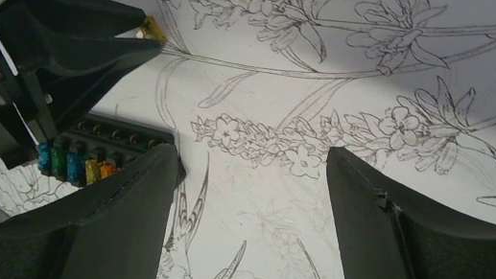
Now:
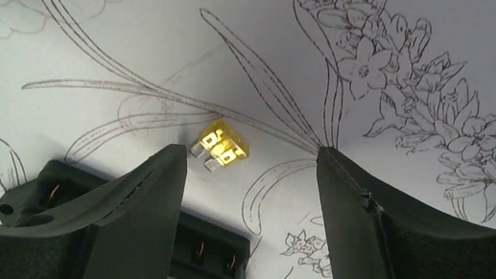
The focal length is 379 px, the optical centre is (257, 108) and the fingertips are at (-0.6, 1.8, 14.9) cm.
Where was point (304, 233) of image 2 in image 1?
[200, 118]
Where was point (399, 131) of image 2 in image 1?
[212, 15]
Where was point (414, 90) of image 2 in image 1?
out of view
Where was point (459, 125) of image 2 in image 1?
out of view
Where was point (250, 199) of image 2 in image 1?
[160, 101]
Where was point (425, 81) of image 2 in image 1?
out of view
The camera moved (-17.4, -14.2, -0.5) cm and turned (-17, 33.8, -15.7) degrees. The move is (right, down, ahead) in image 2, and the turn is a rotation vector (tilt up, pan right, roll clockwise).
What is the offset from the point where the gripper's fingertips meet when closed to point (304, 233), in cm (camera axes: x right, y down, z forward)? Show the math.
In image 1: (200, 118)
Lens distortion: small
Corrected for the turn = (200, 118) rotated by (17, -33.8, 15.7) degrees = (-80, -79)
Shift in x = -80 - 304 = -384 px
Pixels from centre = -80 - 257 = -337 px
Depth = (focal length × move right - pixels from centre × move ahead) / shift = (379 × (-17.4) - (-337) × (-0.5)) / (-384) = (-6594.6 - 168.5) / (-384) = -6763.1 / (-384) = 17.6 cm
Right of the camera = (x - centre x) × depth / focal length = (304 - 257) × 17.6 / 379 = 2.2 cm
Down from the camera = (y - centre y) × depth / focal length = (233 - 108) × 17.6 / 379 = 5.8 cm
Offset = (right, down, depth) - fingertips = (2.2, 5.8, 17.6) - (-0.6, 1.8, 14.9) = (2.8, 4.0, 2.7) cm
Is that point where the fingertips would close? no
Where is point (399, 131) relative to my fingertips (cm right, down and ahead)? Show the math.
In image 1: (212, 15)
Lens distortion: small
Corrected for the turn = (212, 15) rotated by (17, -33.8, 15.7) degrees = (-32, -227)
Shift in x = -32 - 399 = -431 px
Pixels from centre = -32 - 257 = -289 px
Depth = (focal length × move right - pixels from centre × move ahead) / shift = (379 × (-17.4) - (-289) × (-0.5)) / (-431) = (-6594.6 - 144.5) / (-431) = -6739.1 / (-431) = 15.6 cm
Right of the camera = (x - centre x) × depth / focal length = (399 - 257) × 15.6 / 379 = 5.8 cm
Down from the camera = (y - centre y) × depth / focal length = (131 - 108) × 15.6 / 379 = 0.9 cm
Offset = (right, down, depth) - fingertips = (5.8, 0.9, 15.6) - (-0.6, 1.8, 14.9) = (6.4, -0.9, 0.7) cm
Is that point where the fingertips would close? no
